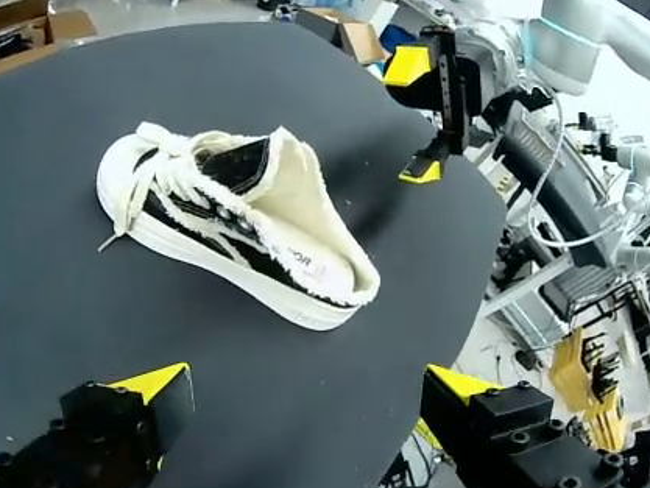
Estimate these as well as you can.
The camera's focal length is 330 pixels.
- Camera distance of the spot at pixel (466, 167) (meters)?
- 0.622 meters
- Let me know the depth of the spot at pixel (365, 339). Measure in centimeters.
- 29.4 centimeters
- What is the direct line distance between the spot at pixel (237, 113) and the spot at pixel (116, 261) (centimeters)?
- 25.5 centimeters
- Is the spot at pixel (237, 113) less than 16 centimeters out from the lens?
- no
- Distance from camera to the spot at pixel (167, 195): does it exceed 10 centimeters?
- yes
